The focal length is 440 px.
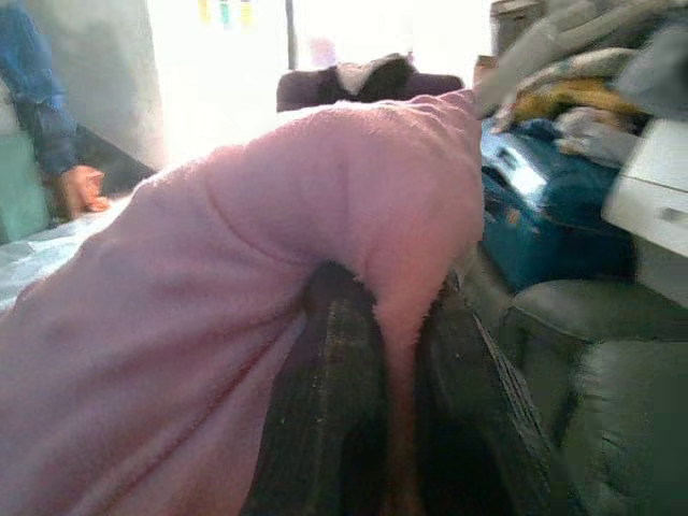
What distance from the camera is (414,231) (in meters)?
0.076

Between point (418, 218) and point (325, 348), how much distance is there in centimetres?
2.8

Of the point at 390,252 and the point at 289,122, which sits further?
the point at 289,122

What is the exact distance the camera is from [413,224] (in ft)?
0.250

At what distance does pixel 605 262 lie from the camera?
84.7 centimetres

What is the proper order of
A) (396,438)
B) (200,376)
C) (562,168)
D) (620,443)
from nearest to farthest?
(396,438) → (200,376) → (620,443) → (562,168)

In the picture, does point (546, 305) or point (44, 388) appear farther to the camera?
point (546, 305)

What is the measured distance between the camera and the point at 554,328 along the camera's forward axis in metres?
0.726

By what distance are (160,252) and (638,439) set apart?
59.2 cm

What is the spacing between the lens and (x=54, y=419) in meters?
0.082

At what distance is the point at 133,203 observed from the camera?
0.111 metres

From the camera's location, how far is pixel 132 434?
8.3 centimetres

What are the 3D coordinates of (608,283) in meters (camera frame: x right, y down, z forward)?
(0.488, 0.063, 0.803)

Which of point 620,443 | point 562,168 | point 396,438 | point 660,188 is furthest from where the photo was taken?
point 562,168

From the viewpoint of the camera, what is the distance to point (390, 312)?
71 mm

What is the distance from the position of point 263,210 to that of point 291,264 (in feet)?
0.045

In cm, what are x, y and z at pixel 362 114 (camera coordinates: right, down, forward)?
(0.4, -2.9, 9.3)

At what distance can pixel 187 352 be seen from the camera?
0.092 metres

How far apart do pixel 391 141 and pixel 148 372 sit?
0.222ft

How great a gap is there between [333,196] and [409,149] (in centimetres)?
1.7

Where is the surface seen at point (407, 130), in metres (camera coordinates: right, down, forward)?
(0.013, -0.025, 0.091)

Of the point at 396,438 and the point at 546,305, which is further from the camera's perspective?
the point at 546,305

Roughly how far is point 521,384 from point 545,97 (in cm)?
120.4
